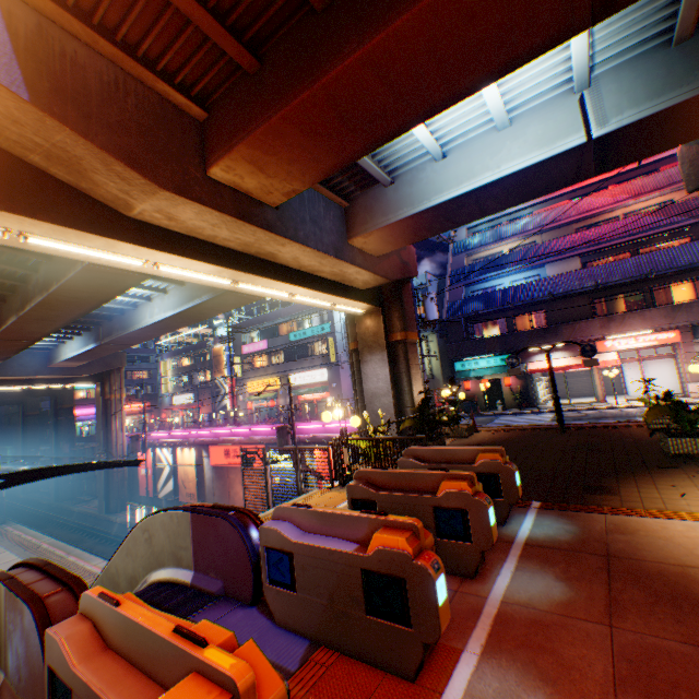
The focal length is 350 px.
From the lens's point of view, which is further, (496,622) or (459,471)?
(459,471)

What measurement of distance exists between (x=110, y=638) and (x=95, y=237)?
738 centimetres

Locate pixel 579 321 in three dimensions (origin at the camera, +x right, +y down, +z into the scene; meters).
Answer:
(14.74, -1.79, 22.41)

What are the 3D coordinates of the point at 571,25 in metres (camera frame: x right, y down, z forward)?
(3.44, -5.02, 5.41)

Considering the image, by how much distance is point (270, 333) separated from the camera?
41562mm

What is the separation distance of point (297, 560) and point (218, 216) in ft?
24.1

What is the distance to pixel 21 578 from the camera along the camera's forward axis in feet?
12.1

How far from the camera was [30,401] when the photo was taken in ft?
164

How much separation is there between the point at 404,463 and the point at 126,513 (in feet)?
118

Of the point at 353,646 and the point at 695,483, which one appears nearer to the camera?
the point at 353,646

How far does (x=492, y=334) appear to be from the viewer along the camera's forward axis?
89.0ft

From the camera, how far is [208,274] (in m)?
9.82

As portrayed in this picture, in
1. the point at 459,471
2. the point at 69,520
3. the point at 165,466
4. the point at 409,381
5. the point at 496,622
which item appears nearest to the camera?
the point at 496,622

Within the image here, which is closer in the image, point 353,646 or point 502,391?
point 353,646

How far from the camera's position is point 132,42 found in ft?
21.5

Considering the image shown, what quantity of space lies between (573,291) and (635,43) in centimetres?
1764

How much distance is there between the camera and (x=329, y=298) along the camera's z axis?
1385 centimetres

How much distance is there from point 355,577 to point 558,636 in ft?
6.41

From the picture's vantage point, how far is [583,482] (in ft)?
24.3

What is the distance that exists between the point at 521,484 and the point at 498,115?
895 centimetres

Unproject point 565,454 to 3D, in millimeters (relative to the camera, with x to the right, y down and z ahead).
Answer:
(6090, 2976, 9867)

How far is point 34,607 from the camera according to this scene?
2.98 m

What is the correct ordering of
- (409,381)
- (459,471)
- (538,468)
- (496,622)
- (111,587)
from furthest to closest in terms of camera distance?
1. (409,381)
2. (538,468)
3. (111,587)
4. (459,471)
5. (496,622)
